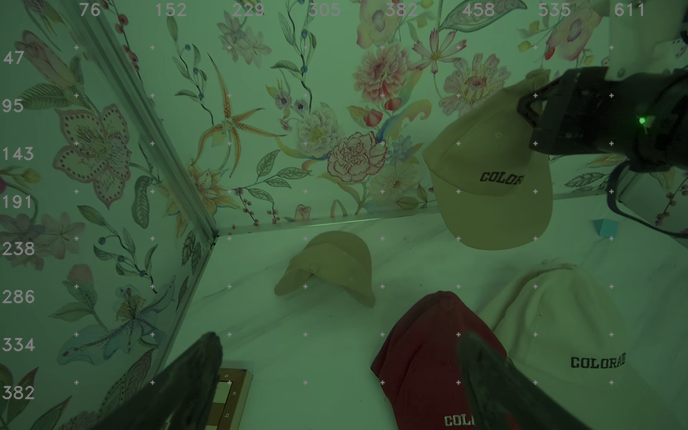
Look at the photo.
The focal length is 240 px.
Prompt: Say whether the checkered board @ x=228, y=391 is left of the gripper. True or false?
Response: True.

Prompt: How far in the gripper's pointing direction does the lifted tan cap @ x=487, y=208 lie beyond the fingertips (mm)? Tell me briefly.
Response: Looks like 239 mm.

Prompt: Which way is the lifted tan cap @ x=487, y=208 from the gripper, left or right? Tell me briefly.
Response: Right, no doubt.

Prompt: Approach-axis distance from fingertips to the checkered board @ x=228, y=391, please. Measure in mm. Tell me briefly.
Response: Close to 153 mm.

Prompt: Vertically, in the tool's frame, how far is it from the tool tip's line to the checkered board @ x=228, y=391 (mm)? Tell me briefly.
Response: I'd say 316 mm down.

